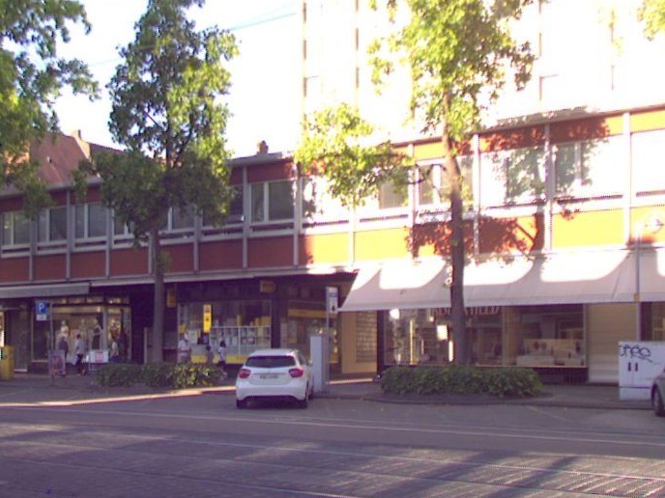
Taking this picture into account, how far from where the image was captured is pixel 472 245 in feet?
101

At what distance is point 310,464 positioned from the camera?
11.0m

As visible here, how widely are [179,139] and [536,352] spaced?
1377 centimetres

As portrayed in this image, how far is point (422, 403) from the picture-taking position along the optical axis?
955 inches

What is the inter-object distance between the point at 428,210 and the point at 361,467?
71.0ft

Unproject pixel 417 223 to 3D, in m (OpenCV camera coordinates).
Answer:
(2.66, -0.79, 31.86)

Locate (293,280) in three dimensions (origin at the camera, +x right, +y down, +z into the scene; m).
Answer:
(-1.53, 1.17, 36.37)

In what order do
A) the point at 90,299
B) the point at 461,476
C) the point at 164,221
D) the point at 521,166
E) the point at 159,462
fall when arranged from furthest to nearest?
1. the point at 90,299
2. the point at 164,221
3. the point at 521,166
4. the point at 159,462
5. the point at 461,476

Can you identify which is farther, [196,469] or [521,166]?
[521,166]

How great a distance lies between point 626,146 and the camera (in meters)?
28.4

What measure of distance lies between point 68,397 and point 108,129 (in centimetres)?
866

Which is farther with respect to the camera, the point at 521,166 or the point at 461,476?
the point at 521,166

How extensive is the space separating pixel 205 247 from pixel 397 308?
8.97 m

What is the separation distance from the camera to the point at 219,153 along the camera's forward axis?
31.1 m

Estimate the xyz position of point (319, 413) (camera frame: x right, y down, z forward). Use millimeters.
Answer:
(-335, 3816, 22827)

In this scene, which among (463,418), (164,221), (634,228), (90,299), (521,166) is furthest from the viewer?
(90,299)

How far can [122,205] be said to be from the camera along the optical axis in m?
33.5

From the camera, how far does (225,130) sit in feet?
103

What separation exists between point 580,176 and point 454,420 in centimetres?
1115

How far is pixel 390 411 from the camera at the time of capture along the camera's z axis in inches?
909

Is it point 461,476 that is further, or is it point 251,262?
point 251,262

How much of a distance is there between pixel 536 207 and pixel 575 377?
5.42 m

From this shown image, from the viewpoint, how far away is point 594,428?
1930 centimetres
